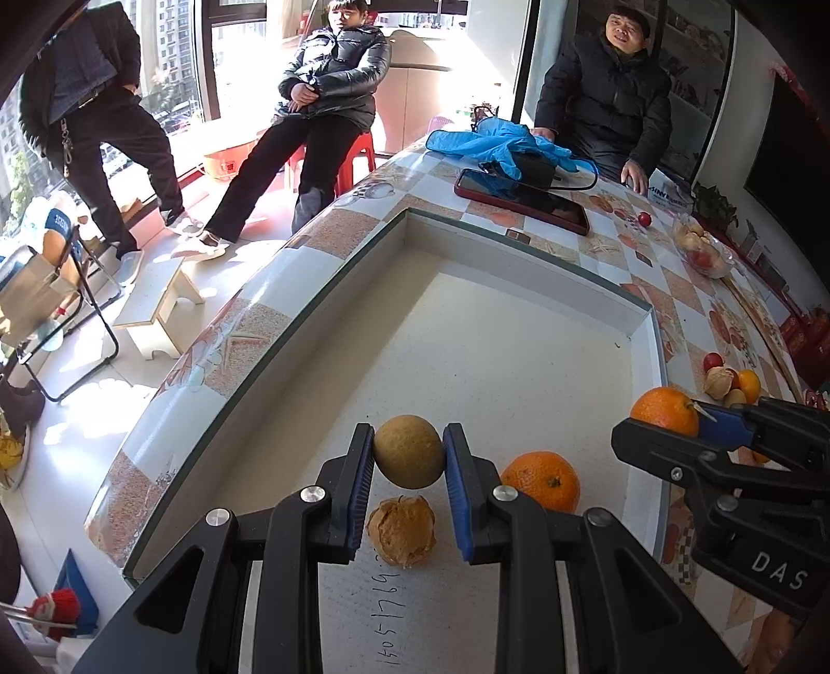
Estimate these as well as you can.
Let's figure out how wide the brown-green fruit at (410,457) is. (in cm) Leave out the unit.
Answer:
2.4
